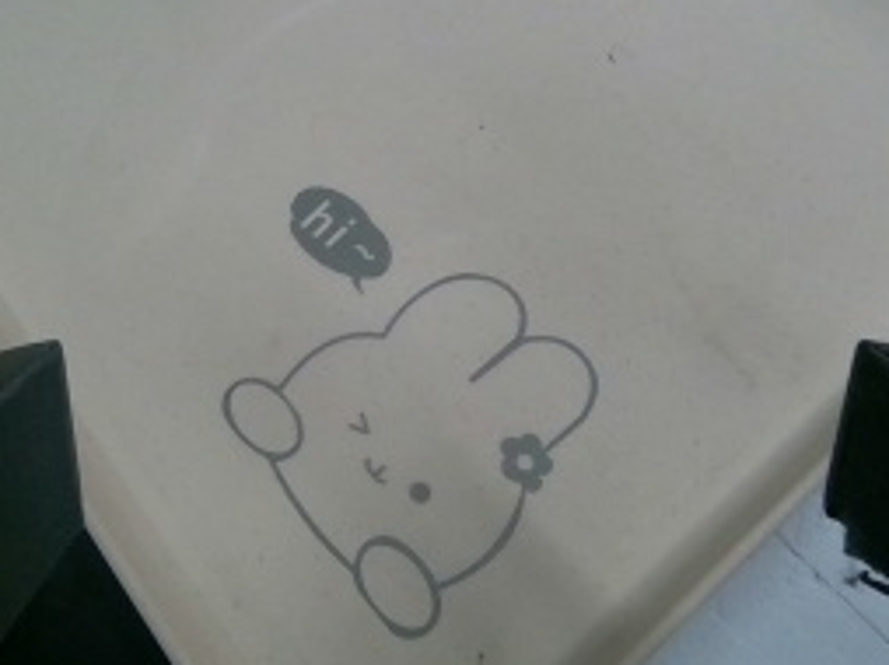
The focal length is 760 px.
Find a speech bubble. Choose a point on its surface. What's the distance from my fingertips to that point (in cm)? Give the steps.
Where the fingertips would meet: pixel (439, 379), depth: about 11.2 cm
Speech bubble: pixel (334, 225), depth: about 19.3 cm
Ahead = object depth - fingertip depth = 19.3 - 11.2 = 8.1 cm
Right of the fingertips: about -2.0 cm
Down from the fingertips: about -3.3 cm
Total distance = sqrt(ahead^2 + right^2 + down^2) = sqrt(8.1^2 + (-2.0)^2 + (-3.3)^2) = 9.0 cm
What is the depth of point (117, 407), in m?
0.175
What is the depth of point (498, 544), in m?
0.157
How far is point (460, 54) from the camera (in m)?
0.215
